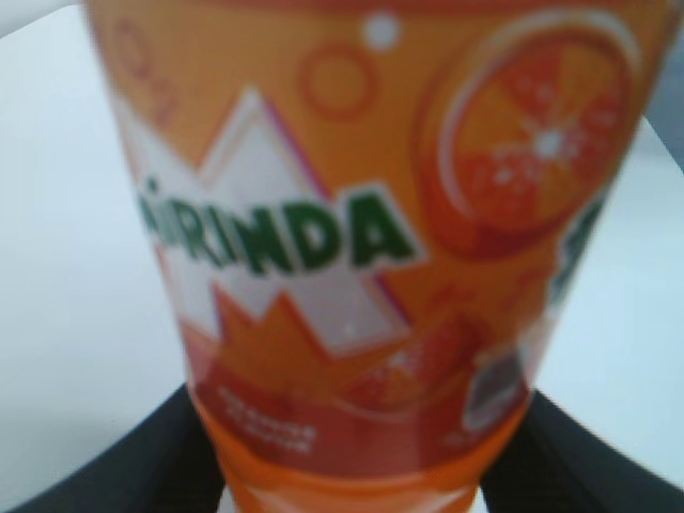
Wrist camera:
The point at (539, 461) and the point at (55, 188): which one is nearer to the camera?
Options: the point at (55, 188) | the point at (539, 461)
the point at (539, 461)

What's the depth to the point at (618, 251)?
Options: 18 in | 10 in
10 in

How far away does the point at (515, 403) sit from the point where this was shot?
Options: 4 in | 2 in
4 in

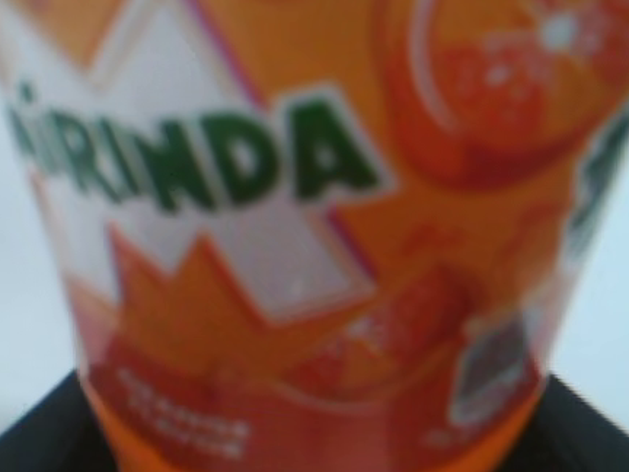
The point at (42, 364) and the point at (83, 459): which one is nearer to the camera?
Options: the point at (83, 459) | the point at (42, 364)
the point at (83, 459)

What's the depth to the point at (50, 461)?
3 in

How far away does the point at (607, 445) sit from the point where this was shot?
Options: 2 in | 1 in | 3 in
3 in

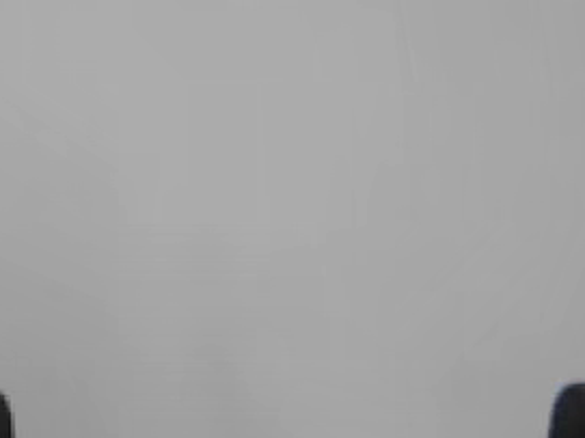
The point at (365, 35) and the point at (363, 294): which one is nearer to the camera?
Options: the point at (363, 294) | the point at (365, 35)
the point at (363, 294)

What's the depth to the point at (124, 318)?
Options: 8 in | 15 in
15 in

How far away does the point at (169, 1) sit from the point where this was shot?
Options: 14 in | 19 in | 27 in | 38 in
19 in

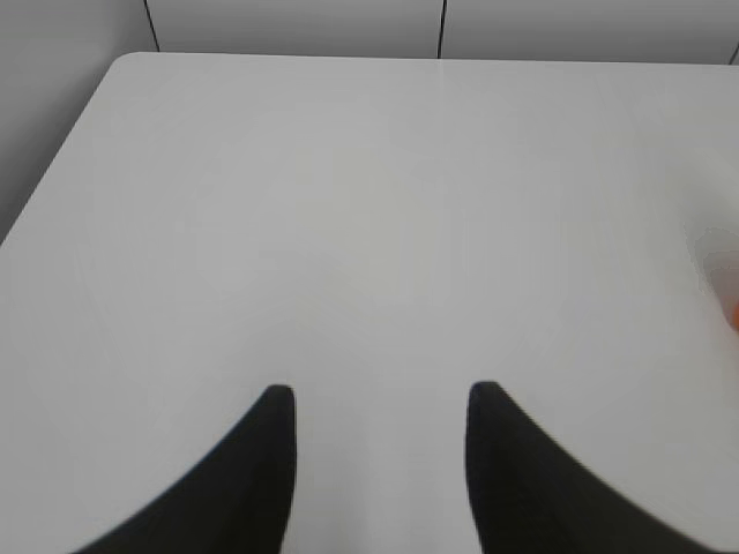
The point at (407, 530) and the point at (447, 330): which one is nearer to the camera?
Options: the point at (407, 530) | the point at (447, 330)
the point at (407, 530)

What's the depth to the point at (450, 357)?
Options: 14 in | 49 in | 27 in
14 in

How far away does the point at (412, 206) sit from the point where this was shot?
Options: 18 in | 28 in
18 in

